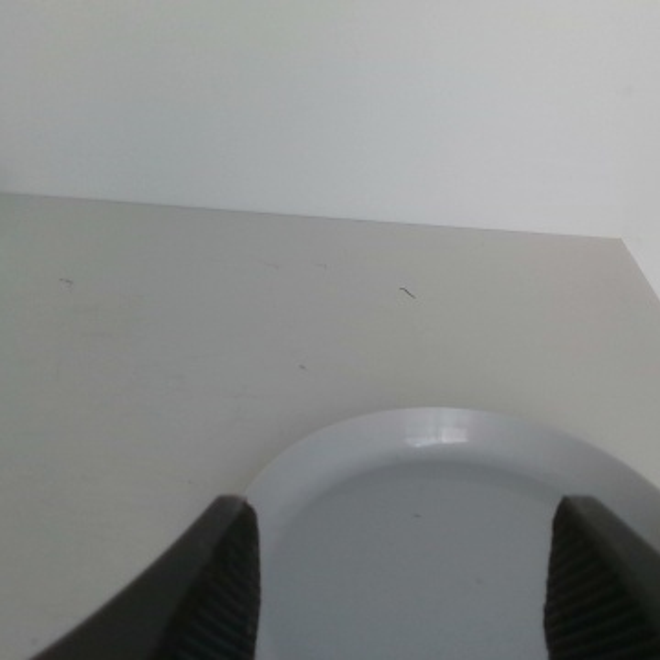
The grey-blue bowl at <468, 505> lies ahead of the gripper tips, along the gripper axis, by 212 millimeters.
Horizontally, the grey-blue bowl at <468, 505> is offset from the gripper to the right.
